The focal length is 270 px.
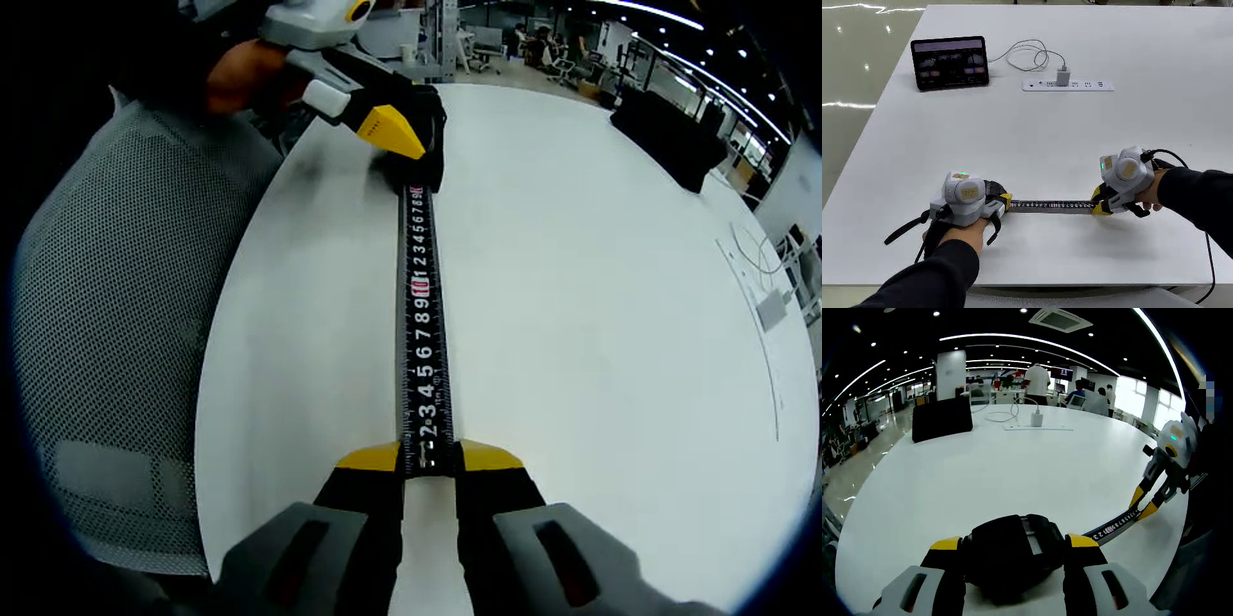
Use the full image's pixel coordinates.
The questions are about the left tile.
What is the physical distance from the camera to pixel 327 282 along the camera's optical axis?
17.6 centimetres

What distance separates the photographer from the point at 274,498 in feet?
0.365

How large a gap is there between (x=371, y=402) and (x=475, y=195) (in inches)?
7.13

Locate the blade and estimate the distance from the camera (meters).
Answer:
(420, 319), 0.143 meters

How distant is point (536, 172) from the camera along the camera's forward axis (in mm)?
235

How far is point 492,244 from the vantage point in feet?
0.614

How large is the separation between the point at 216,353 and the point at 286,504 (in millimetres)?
114

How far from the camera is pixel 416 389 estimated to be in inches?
4.97

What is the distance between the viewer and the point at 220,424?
0.130 m

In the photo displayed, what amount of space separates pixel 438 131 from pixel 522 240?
10.6cm

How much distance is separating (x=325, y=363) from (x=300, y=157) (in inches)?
10.48

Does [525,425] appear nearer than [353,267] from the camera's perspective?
Yes

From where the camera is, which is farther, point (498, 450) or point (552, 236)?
point (552, 236)

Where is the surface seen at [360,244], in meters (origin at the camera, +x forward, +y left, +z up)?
(0.191, 0.044, 0.051)

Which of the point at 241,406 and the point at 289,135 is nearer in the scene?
the point at 241,406

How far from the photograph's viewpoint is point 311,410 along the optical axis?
13.7 cm

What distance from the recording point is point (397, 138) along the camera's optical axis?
0.512ft

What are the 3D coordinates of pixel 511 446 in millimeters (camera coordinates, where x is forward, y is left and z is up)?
(125, -47, -69)
